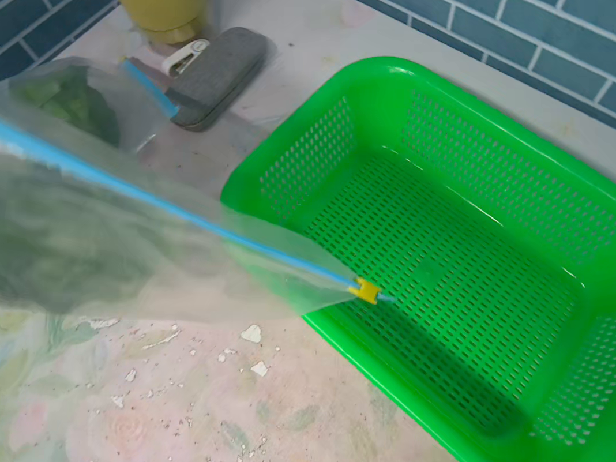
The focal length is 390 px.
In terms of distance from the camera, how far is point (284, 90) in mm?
562

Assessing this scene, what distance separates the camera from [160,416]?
0.39 m

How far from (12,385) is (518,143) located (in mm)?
557

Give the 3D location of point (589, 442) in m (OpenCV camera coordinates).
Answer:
(0.208, 0.145, 0.257)

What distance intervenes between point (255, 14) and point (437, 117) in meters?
0.36

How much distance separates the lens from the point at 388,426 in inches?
14.20

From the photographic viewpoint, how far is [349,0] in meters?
0.64

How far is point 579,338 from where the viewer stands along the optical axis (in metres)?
0.36

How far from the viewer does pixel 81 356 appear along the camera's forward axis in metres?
0.42

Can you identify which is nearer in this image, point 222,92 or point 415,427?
point 415,427

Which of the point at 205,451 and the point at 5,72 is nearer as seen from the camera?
the point at 205,451

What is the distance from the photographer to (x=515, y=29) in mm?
500

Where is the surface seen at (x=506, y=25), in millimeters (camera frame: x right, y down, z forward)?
(261, -248, 506)

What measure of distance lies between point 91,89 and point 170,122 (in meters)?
0.10

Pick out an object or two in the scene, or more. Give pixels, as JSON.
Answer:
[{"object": "zipper bag", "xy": [68, 228]}]

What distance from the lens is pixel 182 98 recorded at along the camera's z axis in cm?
53.8

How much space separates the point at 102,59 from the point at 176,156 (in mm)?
214

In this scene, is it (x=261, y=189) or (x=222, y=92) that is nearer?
(x=261, y=189)
